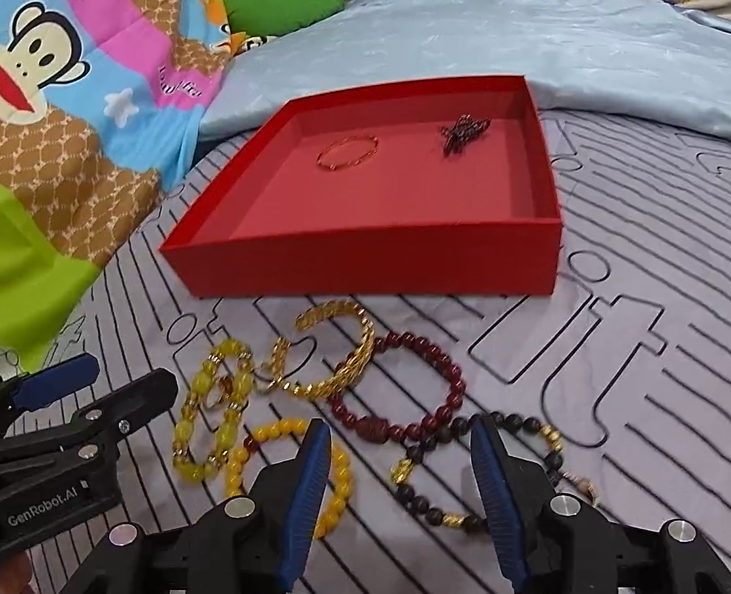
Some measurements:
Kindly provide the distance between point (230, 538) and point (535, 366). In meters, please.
0.157 meters
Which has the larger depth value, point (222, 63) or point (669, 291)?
It would be point (222, 63).
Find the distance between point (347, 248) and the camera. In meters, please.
Somewhere near 0.205 meters.
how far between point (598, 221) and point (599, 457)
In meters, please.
Just about 0.159 meters.
